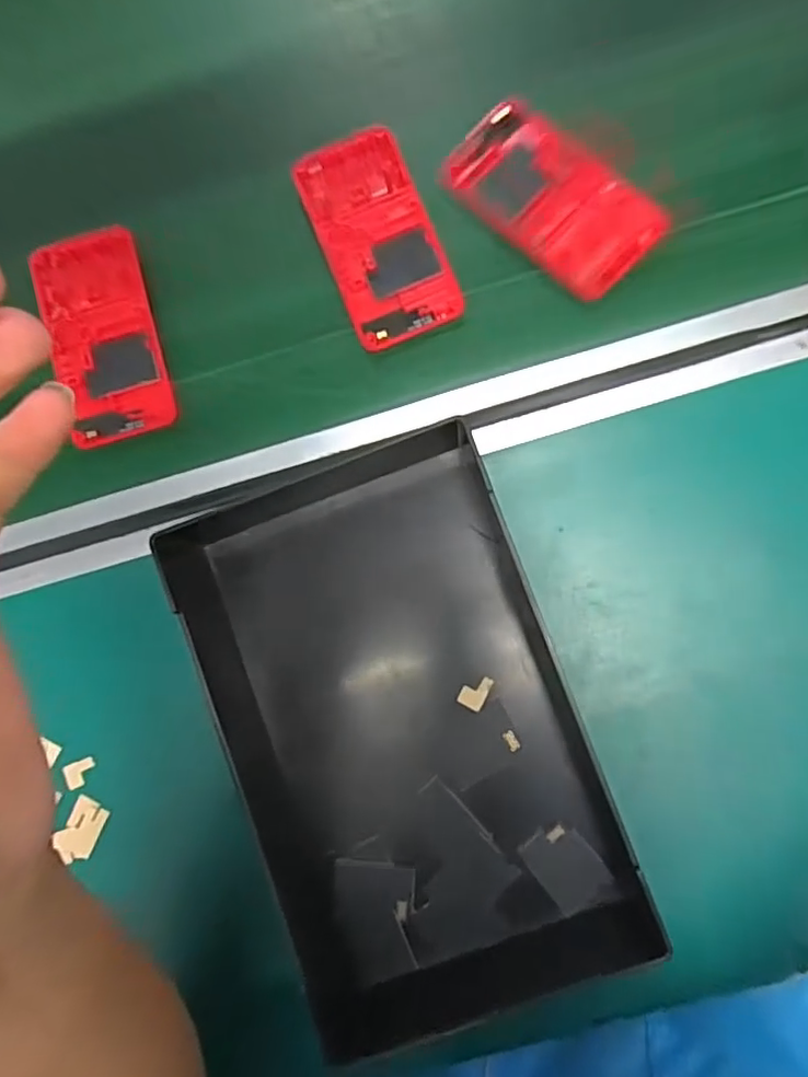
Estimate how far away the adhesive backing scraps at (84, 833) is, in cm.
34.9
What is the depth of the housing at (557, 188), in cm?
35.6
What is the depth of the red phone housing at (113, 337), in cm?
37.0
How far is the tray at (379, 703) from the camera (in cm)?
32.6
